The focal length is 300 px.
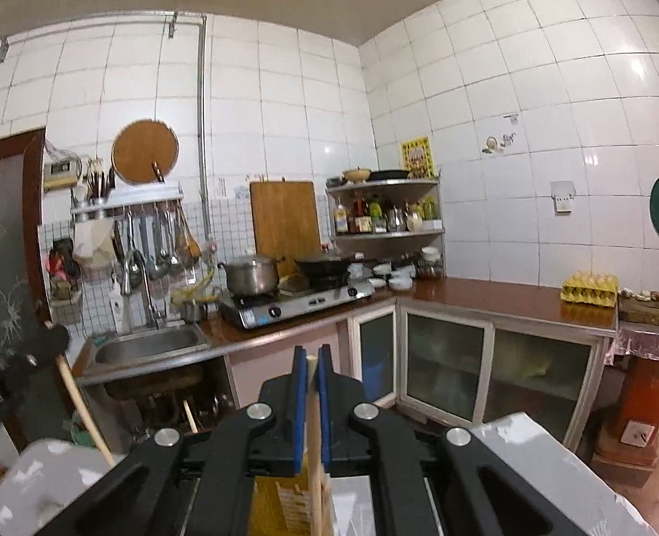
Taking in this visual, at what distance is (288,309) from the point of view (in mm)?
1234

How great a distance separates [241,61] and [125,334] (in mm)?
1741

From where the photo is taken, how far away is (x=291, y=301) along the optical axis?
1256 mm

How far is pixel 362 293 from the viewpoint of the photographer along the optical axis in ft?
4.839

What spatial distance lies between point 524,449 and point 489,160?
5.283 feet

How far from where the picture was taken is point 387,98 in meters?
2.017

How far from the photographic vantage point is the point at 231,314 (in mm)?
1218

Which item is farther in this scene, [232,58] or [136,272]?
[232,58]

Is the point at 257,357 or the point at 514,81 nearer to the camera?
the point at 257,357

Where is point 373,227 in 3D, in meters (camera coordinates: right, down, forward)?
(0.279, -0.257, 1.875)

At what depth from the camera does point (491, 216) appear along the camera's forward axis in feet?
5.179

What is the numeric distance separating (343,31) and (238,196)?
1.646 meters

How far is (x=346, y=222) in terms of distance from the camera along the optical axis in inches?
76.52

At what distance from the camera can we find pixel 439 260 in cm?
185.6

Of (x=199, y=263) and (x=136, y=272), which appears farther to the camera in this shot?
(x=199, y=263)

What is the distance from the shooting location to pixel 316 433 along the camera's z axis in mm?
104

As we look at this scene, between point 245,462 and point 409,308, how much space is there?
4.845 feet

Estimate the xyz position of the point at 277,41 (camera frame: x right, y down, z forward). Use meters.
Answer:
(-0.341, -1.620, 1.667)

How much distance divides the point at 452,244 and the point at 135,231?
1.846 m

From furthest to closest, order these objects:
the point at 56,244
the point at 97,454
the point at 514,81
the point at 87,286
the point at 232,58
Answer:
the point at 232,58 → the point at 514,81 → the point at 87,286 → the point at 56,244 → the point at 97,454

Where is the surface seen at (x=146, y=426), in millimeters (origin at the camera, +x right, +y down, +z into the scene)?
(-921, 808, 1154)

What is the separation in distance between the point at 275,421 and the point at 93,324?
160.1cm

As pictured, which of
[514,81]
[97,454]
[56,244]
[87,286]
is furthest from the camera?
[514,81]
